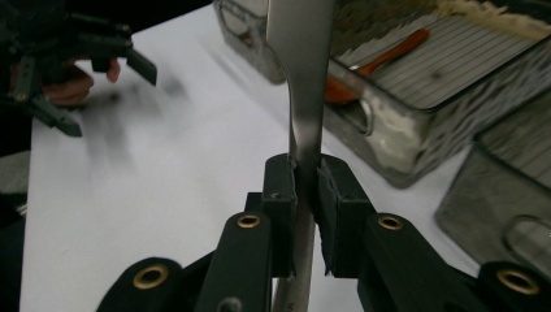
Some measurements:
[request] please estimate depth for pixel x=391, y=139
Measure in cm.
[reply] 18.3cm
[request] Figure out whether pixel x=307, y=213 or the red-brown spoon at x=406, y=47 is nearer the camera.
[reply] Pixel x=307, y=213
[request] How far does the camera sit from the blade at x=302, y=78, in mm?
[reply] 84mm
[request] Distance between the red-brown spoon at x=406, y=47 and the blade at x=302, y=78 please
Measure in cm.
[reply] 28.0cm
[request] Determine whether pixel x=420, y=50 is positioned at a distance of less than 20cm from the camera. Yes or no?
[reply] No
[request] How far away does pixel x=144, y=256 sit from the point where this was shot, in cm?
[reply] 20.6cm
